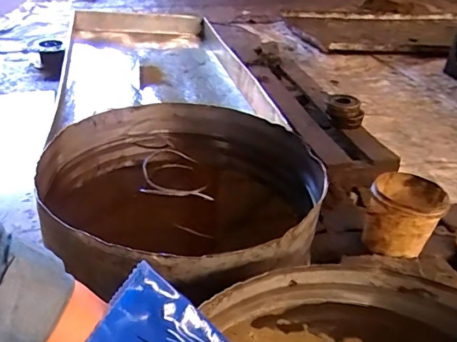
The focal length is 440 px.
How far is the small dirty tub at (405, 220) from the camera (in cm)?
94.3
